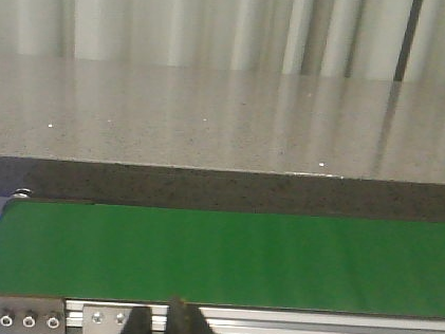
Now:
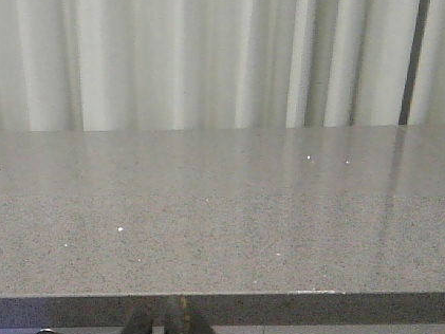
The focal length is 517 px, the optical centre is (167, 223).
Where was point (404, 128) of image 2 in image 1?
[400, 83]
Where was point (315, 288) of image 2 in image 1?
[312, 171]
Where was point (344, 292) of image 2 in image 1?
[341, 177]
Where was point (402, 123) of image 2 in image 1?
[397, 79]
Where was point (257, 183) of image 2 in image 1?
[252, 104]
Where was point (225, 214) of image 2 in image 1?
[219, 120]
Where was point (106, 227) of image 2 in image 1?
[94, 118]
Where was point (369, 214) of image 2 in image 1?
[367, 131]
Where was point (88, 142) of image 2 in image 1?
[78, 66]
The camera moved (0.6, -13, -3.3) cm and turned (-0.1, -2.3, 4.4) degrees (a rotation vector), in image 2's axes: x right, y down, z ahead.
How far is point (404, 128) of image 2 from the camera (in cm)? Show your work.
In image 1: (400, 83)
Lens distortion: small
With the camera's turn undone = (400, 83) rotated by (0.1, 2.3, -4.4) degrees = (414, 61)
Shift in y = 61 - 128 = -67 px
Pixels from centre = 61 - 223 = -162 px
Depth = (focal length × move down - pixels from centre × move ahead) / shift = (517 × (-13) - (-162) × (-3.3)) / (-67) = (-6721 - 534.6) / (-67) = -7255.6 / (-67) = 108.3 cm
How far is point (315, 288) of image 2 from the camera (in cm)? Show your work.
In image 1: (312, 171)
Lens distortion: small
With the camera's turn undone = (312, 171) rotated by (0.1, 2.3, -4.4) degrees = (330, 158)
Shift in y = 158 - 288 = -130 px
Pixels from centre = 158 - 223 = -65 px
Depth = (focal length × move down - pixels from centre × move ahead) / shift = (517 × (-13) - (-65) × (-3.3)) / (-130) = (-6721 - 214.5) / (-130) = -6935.5 / (-130) = 53.4 cm
